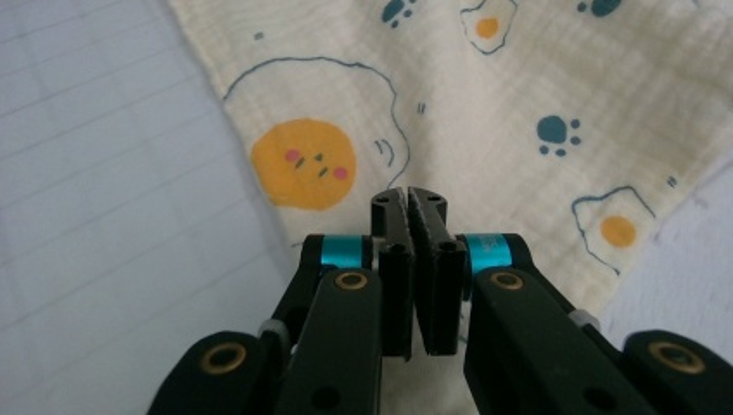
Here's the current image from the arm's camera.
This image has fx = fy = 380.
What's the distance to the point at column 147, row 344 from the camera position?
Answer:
Around 4.0 in
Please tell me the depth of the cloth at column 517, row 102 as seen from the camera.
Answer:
Around 5.5 in
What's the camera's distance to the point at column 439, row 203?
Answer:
Around 3.7 in
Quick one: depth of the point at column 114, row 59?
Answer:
Around 5.8 in
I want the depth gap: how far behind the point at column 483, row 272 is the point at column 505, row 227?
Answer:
Around 1.7 in
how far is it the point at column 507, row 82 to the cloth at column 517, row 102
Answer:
Around 0.4 in
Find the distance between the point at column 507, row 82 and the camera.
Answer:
Around 5.6 in
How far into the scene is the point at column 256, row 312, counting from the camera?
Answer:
Around 4.1 in
